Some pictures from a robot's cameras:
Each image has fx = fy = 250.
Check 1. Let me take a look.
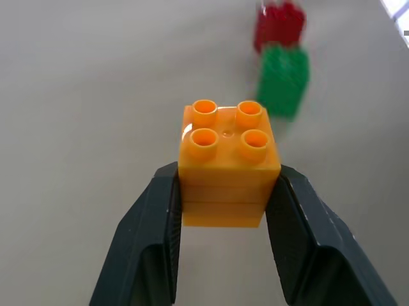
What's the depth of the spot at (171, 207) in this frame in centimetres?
6.9
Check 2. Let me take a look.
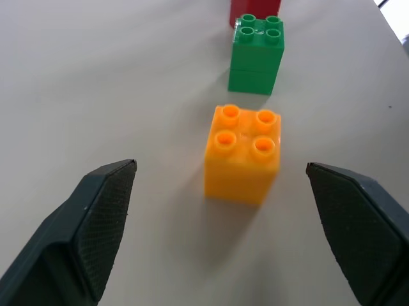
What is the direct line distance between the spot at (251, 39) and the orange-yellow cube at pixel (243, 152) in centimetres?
8.8
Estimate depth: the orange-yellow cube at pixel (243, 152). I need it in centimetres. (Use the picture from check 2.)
10.9
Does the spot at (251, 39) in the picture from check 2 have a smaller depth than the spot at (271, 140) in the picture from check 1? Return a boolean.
False
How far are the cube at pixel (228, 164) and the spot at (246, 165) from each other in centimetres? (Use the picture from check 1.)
0.6
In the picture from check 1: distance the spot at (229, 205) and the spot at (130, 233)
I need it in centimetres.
4.0
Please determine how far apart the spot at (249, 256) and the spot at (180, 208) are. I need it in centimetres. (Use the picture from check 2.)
4.1
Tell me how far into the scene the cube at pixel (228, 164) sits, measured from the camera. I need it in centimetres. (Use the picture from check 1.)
8.0
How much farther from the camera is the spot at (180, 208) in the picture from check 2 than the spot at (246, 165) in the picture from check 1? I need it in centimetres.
5.1
